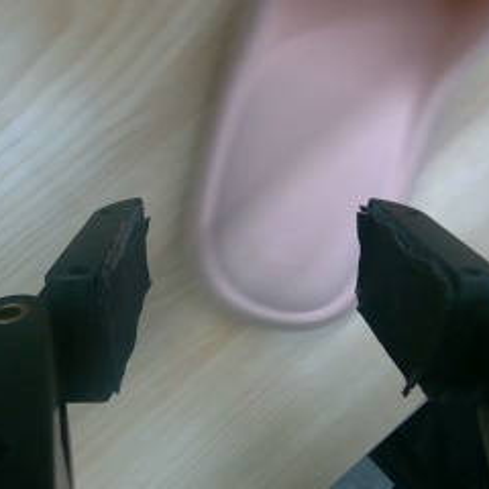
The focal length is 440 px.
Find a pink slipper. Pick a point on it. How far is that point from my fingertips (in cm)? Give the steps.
Where the fingertips would meet: pixel (243, 225), depth ≈ 10.8 cm
Pink slipper: pixel (345, 68), depth ≈ 20.9 cm
Forward = object depth − fingertip depth = 20.9 − 10.8 = 10.1 cm
Right of the fingertips ≈ 5.3 cm
Down from the fingertips ≈ -7.9 cm
Straight-line distance = √(forward² + right² + down²) = √(10.1² + 5.3² + (-7.9)²) = 13.9 cm
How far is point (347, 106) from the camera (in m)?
0.209
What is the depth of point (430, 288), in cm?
8.0
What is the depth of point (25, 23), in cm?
20.7
